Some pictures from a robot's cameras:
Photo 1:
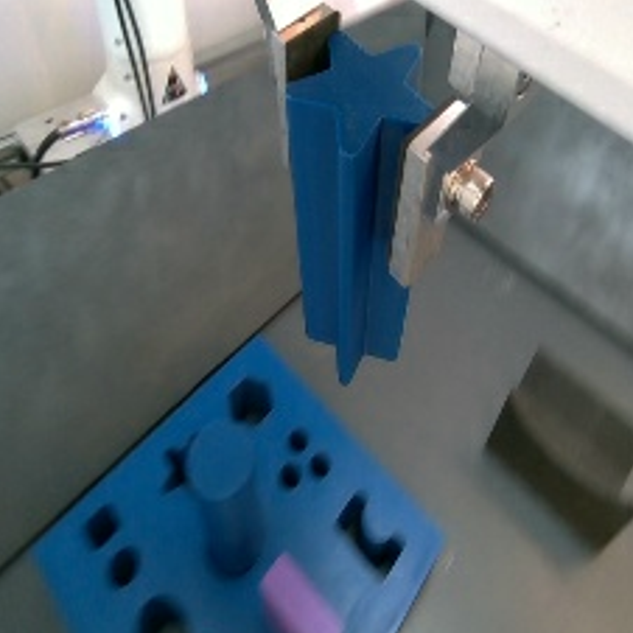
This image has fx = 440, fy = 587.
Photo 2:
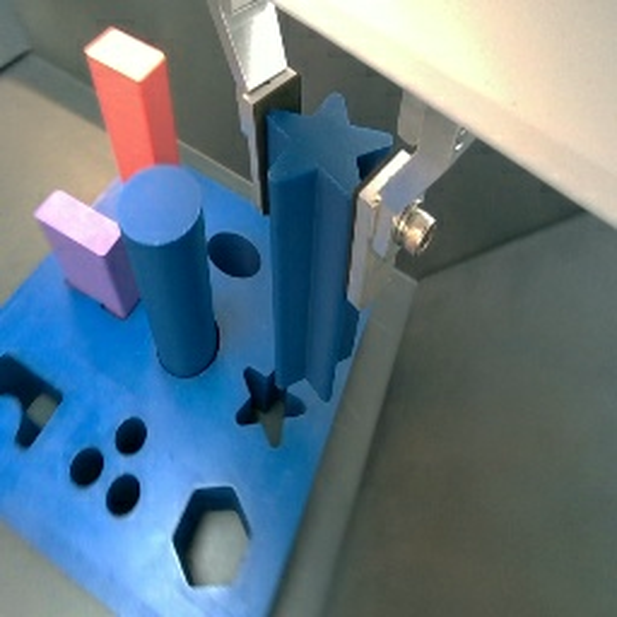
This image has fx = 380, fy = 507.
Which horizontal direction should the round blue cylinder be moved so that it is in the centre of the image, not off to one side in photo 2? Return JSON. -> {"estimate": "right"}
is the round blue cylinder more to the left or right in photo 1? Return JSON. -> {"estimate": "left"}
